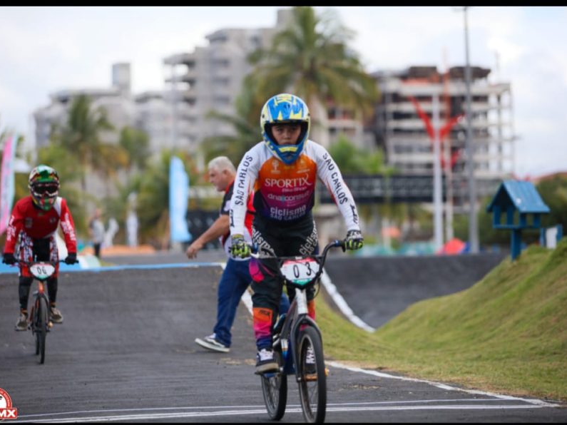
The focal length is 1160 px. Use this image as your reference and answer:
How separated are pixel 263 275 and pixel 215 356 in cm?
580

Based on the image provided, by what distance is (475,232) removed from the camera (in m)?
57.0

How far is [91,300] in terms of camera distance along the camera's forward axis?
55.5ft

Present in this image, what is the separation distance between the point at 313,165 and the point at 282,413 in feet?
5.80

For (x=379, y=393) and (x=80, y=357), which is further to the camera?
(x=80, y=357)

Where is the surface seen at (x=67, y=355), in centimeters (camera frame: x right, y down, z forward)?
(-265, 176, 1420)

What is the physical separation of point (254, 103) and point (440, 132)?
1735 cm

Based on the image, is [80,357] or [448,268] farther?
[448,268]

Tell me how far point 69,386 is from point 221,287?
3.42 m

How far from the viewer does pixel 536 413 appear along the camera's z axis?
7696 millimetres

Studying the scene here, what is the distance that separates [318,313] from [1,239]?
34325 mm

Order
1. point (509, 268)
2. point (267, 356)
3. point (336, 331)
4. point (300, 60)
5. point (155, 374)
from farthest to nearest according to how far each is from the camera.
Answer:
point (300, 60), point (509, 268), point (336, 331), point (155, 374), point (267, 356)

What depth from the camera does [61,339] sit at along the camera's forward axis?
15235 mm

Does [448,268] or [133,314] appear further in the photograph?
[448,268]

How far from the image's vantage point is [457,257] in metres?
40.1

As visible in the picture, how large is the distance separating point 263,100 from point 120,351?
5004 cm

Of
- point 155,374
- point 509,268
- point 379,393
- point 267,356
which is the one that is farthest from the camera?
point 509,268

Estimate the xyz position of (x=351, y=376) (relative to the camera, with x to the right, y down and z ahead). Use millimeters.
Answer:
(673, 1617, 11379)

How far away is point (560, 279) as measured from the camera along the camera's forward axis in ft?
55.0

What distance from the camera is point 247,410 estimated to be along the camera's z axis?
849 centimetres

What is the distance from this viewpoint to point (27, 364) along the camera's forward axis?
13.2 m

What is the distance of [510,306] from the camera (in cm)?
1780

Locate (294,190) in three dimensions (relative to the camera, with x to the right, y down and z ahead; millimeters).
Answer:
(81, -155, 8235)
